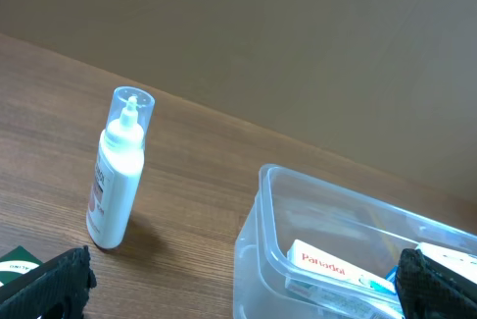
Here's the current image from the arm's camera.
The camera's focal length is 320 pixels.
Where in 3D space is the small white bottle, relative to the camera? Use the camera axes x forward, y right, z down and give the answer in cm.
(23.5, -9.4, 0.8)

